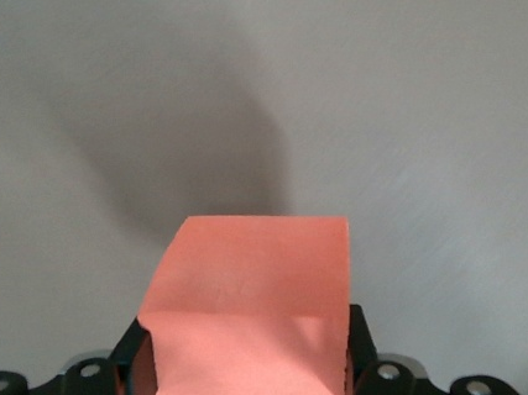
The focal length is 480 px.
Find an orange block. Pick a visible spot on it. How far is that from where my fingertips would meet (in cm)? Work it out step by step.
Where the fingertips would meet: at (252, 344), depth: about 16.4 cm
Orange block: at (244, 311), depth: about 13.1 cm
Forward = object depth - fingertip depth = 13.1 - 16.4 = -3.3 cm
Right of the fingertips: about 0.0 cm
Down from the fingertips: about -2.2 cm
Total distance = sqrt(forward^2 + right^2 + down^2) = sqrt((-3.3)^2 + 0.0^2 + (-2.2)^2) = 4.0 cm
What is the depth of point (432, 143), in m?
0.235
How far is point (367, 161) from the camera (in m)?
0.235
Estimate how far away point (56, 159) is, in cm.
22.5
